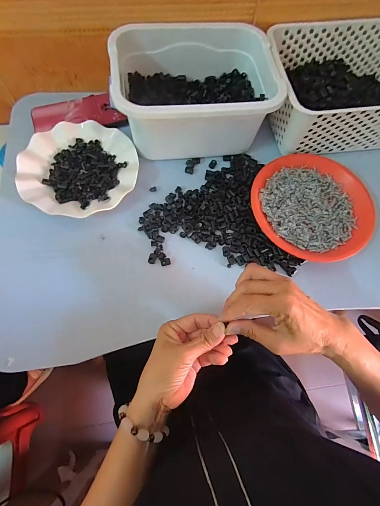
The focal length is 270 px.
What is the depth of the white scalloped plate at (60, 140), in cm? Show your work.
Opposite edges: (15, 165), (139, 165)
Actual size ~ 20.4 cm
Size in the image = 139 - 15 = 124 px
Depth = focal length * actual size / size in the image = 270 * 20.4 / 124 = 44.4 cm
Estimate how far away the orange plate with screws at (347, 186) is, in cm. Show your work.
Opposite edges: (251, 207), (375, 207)
Actual size ~ 20.5 cm
Size in the image = 375 - 251 = 124 px
Depth = focal length * actual size / size in the image = 270 * 20.5 / 124 = 44.6 cm
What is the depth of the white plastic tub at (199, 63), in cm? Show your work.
Opposite edges: (109, 91), (286, 91)
Actual size ~ 29.7 cm
Size in the image = 286 - 109 = 177 px
Depth = focal length * actual size / size in the image = 270 * 29.7 / 177 = 45.3 cm
